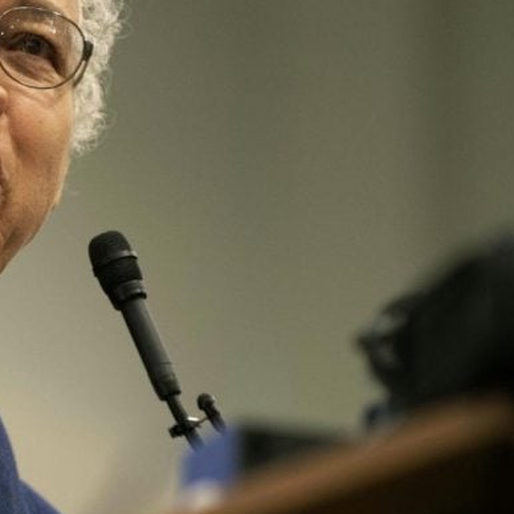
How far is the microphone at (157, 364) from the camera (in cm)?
323.8
